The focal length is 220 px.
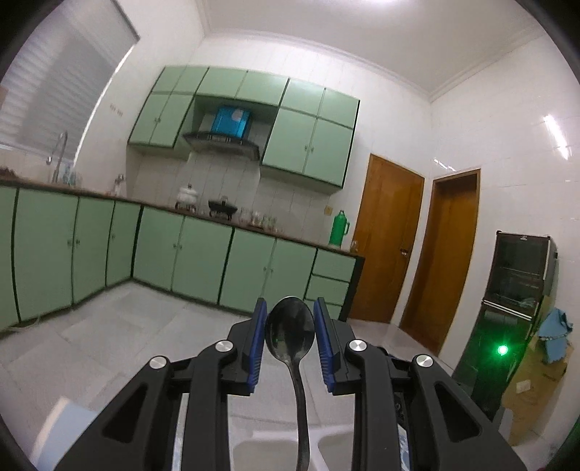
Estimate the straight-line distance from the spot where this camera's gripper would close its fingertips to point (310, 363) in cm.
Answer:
148.3

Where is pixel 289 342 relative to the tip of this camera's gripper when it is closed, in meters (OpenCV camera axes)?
(0.000, 0.017, -0.019)

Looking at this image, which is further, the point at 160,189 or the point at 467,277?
the point at 160,189

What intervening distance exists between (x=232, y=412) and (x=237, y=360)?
1.02 metres

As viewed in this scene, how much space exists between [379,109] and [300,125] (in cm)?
140.4

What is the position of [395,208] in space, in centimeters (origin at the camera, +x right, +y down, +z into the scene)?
(132.7, -47.7, 255.5)

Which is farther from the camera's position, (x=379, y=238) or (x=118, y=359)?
(x=379, y=238)

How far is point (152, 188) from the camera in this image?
7.287 ft

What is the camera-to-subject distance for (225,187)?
2.33 metres

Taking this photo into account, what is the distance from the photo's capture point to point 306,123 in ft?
6.26

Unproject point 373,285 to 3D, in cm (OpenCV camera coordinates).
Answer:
(103.9, 49.0, 260.3)

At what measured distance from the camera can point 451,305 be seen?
6.132ft

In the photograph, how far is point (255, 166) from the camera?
2.34 meters

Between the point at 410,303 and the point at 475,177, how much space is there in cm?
176.2

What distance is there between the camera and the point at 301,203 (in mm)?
2429

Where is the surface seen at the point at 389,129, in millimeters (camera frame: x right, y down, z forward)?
(1329, -1556, 2450)

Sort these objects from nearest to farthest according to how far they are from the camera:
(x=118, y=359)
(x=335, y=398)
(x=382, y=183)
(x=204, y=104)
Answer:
(x=118, y=359)
(x=335, y=398)
(x=204, y=104)
(x=382, y=183)

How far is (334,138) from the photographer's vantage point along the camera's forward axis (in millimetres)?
1948

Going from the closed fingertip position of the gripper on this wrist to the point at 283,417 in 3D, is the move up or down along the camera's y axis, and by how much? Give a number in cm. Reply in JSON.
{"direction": "down", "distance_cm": 76.9}

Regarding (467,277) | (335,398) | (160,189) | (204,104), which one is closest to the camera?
(335,398)

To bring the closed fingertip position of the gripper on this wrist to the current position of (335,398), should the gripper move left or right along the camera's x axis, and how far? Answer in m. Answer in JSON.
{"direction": "right", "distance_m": 0.260}

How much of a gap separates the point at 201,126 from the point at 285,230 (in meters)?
1.62

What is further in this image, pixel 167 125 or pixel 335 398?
pixel 167 125

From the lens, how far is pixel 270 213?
2.40 m

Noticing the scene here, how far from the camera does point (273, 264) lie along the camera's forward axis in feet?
6.22

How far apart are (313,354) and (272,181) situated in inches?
70.41

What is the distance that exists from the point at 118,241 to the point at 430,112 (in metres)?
4.31
